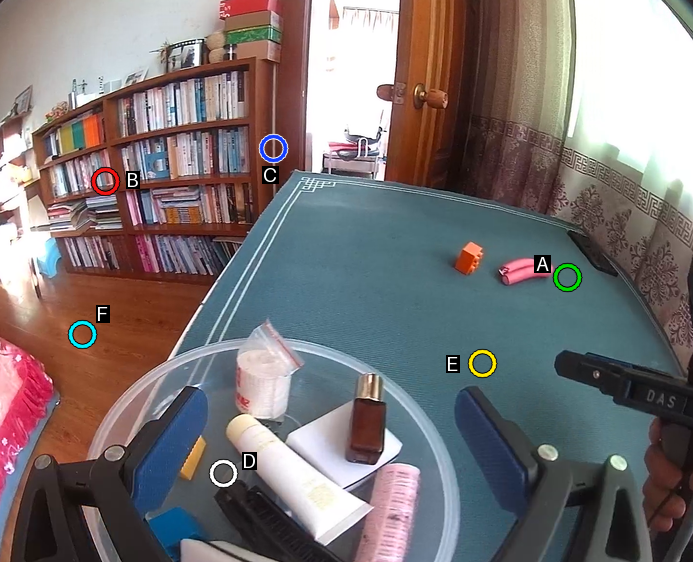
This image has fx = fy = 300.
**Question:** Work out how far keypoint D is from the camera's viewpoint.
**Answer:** 15.2 centimetres

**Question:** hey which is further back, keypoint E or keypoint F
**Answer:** keypoint F

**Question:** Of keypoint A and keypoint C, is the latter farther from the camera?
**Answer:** yes

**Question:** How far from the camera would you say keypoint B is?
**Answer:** 115.6 centimetres

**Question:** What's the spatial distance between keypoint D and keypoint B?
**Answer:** 171.3 centimetres

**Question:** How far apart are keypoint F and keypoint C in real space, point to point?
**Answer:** 132.4 centimetres

